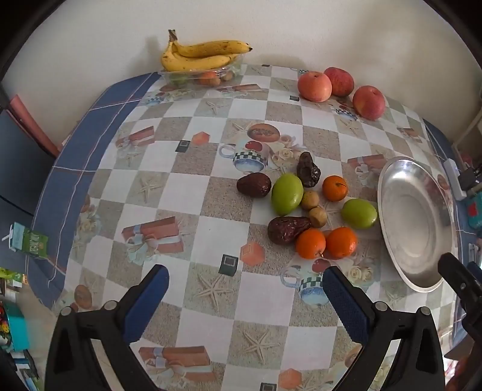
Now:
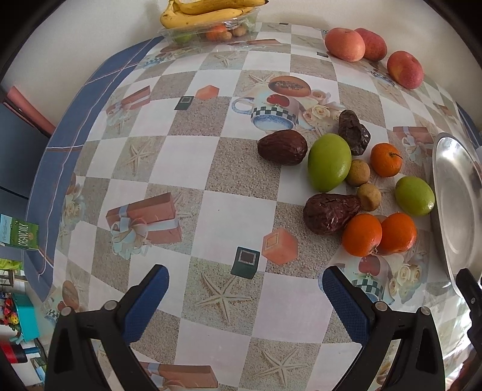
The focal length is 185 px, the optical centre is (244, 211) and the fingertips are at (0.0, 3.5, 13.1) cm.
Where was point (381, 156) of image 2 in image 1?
[329, 186]
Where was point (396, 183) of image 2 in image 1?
[343, 204]
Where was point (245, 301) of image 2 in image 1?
[228, 293]
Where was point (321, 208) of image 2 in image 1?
[277, 226]
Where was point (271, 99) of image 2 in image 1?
[248, 145]
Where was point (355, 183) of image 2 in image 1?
[307, 207]
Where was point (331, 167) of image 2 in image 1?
[286, 199]
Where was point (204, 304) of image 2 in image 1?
[199, 296]
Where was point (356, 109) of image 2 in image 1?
[316, 148]
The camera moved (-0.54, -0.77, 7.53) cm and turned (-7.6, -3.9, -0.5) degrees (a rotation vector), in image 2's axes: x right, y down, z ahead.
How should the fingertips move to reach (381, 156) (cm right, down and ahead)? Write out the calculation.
Same point in image 1: (329, 186)
Lens distortion: too large to triangulate
Depth ≈ 14.0 cm
Right of the camera ≈ 13.6 cm
Down from the camera ≈ -5.4 cm
Offset = (right, down, depth) - fingertips = (13.6, -5.4, 14.0) - (0.0, 3.5, 13.1) = (13.6, -8.9, 0.9) cm
Is that point where the fingertips would close? no
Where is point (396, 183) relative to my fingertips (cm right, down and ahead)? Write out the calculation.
Same point in image 1: (343, 204)
Lens distortion: too large to triangulate
Depth ≈ 14.3 cm
Right of the camera ≈ 16.0 cm
Down from the camera ≈ -3.0 cm
Offset = (right, down, depth) - fingertips = (16.0, -3.0, 14.3) - (0.0, 3.5, 13.1) = (16.0, -6.5, 1.2) cm
Is that point where the fingertips would close? no
